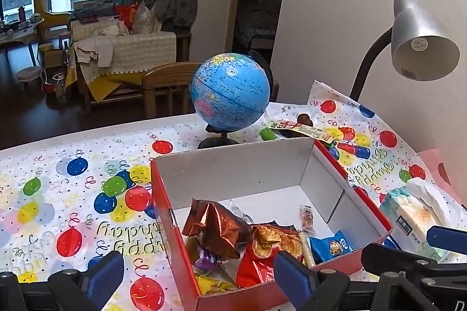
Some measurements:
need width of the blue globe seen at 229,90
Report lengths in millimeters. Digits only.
129
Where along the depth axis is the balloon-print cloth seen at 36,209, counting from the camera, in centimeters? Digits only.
43.6
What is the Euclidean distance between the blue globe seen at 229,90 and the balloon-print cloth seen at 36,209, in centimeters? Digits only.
37.0
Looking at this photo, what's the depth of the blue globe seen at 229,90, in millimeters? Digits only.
432
